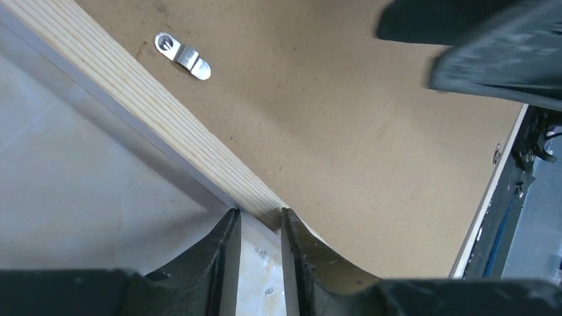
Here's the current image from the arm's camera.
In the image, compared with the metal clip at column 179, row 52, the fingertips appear lower.
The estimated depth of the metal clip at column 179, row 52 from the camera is 5 inches.
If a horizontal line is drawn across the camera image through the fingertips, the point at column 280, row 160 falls above it.
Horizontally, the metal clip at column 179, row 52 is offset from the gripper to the left.
